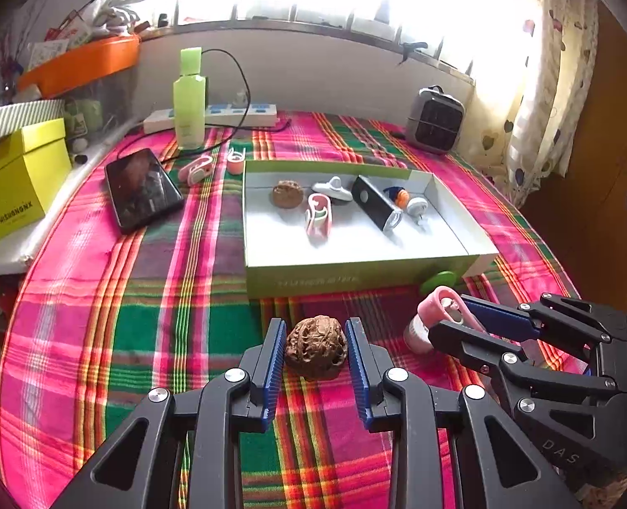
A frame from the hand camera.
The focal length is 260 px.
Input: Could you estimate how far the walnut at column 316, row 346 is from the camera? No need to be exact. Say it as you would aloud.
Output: Ten centimetres.
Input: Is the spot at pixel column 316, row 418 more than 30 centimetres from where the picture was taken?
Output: No.
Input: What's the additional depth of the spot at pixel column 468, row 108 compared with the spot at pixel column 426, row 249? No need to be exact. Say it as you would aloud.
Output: Thirty-seven centimetres.
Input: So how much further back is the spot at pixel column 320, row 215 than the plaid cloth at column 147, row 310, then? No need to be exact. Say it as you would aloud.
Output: Nine centimetres.
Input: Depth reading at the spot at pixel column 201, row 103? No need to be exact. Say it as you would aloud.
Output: Thirty-four centimetres.
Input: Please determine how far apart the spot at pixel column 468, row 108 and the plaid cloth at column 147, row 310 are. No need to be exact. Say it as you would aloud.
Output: Ninety-seven centimetres.
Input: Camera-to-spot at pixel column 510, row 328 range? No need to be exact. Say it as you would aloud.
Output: Thirteen centimetres.
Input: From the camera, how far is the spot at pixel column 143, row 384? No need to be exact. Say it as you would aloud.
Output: Fourteen centimetres.
